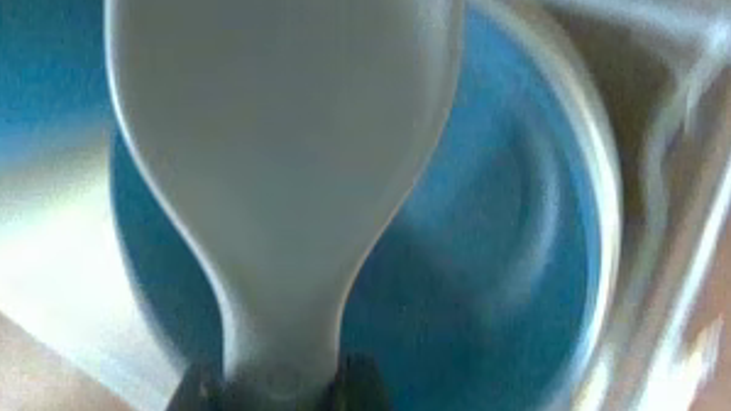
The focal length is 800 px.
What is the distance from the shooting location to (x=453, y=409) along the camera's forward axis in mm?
263

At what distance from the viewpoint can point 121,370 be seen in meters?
0.446

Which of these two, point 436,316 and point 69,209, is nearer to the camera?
point 436,316

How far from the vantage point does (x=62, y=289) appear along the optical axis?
1.490 feet

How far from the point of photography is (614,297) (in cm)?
29.9

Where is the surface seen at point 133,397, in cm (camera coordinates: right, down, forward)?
(-13.1, 10.8, 44.6)

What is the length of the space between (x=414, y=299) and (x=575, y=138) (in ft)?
0.378

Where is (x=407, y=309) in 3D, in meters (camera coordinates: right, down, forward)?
(0.014, 0.037, 0.305)

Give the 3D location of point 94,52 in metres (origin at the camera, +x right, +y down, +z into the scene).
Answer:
(-0.088, -0.049, 0.245)

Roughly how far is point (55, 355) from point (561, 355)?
348 millimetres

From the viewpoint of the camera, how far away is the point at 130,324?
431 mm

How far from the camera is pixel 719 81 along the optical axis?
0.874 ft

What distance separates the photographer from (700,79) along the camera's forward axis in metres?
0.268

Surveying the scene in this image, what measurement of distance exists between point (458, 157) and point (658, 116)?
0.066 meters

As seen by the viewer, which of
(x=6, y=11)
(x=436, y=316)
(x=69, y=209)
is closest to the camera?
(x=6, y=11)

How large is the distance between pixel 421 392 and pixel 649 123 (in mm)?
117

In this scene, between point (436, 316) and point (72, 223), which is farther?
point (72, 223)

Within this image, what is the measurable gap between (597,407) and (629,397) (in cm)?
1.3

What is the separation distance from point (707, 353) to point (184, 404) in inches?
9.87

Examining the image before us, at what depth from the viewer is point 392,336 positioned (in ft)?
0.994

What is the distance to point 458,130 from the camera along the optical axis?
0.284 metres

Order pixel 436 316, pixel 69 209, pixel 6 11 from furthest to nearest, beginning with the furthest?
pixel 69 209 > pixel 436 316 > pixel 6 11
